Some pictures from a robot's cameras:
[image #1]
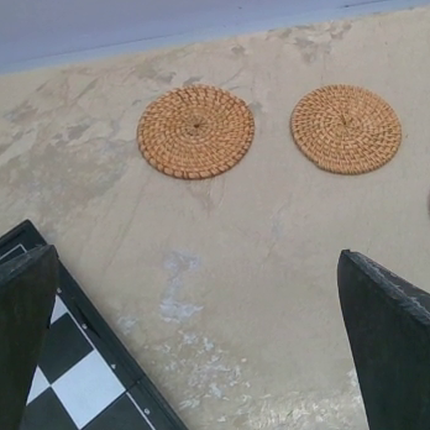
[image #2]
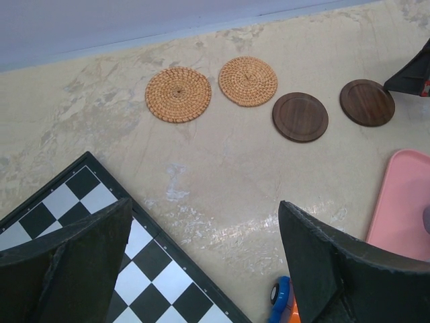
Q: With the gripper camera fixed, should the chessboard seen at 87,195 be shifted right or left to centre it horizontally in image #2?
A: right
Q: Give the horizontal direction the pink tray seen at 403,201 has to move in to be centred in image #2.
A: left
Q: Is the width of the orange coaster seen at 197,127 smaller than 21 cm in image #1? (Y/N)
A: Y
